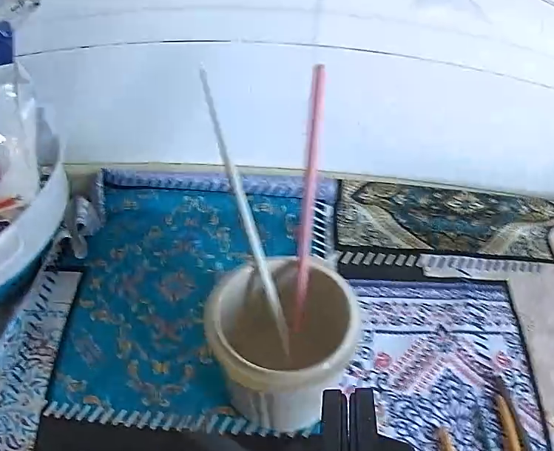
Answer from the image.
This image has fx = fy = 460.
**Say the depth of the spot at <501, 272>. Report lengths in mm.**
407 mm

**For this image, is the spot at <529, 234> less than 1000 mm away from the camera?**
yes

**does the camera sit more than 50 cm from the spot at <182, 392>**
no

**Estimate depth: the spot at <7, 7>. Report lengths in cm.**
23.9 cm

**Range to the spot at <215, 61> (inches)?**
14.3 in

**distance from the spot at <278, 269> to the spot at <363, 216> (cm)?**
18.9 cm

